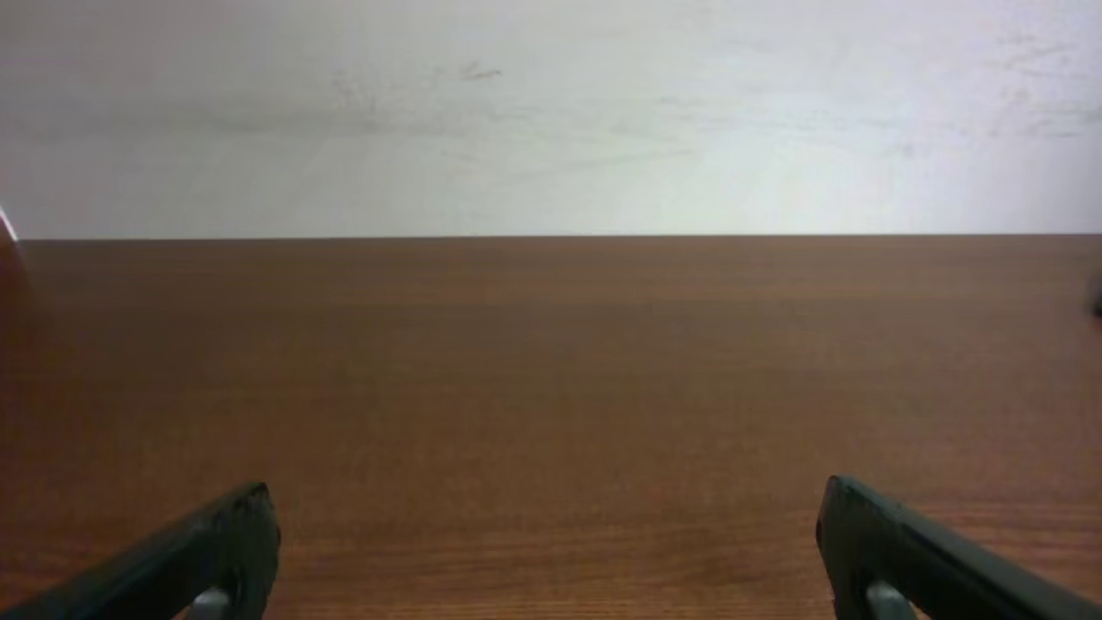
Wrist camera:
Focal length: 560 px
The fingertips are 172 mm off the table.
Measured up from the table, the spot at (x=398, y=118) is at 130 mm.
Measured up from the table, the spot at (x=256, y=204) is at 41 mm.
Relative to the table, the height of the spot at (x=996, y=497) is 0 mm.
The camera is 250 mm above the table.
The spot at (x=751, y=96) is 150 mm above the table.
